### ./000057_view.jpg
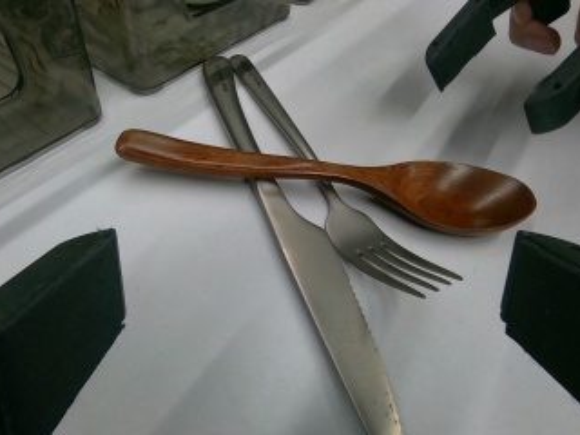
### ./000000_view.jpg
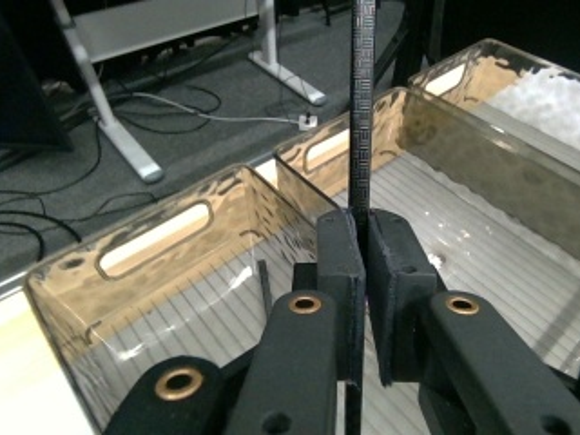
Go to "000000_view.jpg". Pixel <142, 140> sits 147.4 cm from the camera.
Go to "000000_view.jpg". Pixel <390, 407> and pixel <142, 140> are 142.1 cm apart.
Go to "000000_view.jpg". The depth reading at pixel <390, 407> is 24.8 cm.
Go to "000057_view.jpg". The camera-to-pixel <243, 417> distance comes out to 12.0 cm.
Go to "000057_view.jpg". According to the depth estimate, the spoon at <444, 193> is 17.7 cm from the camera.
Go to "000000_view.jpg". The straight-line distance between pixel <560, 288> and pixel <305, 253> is 20.9 cm.
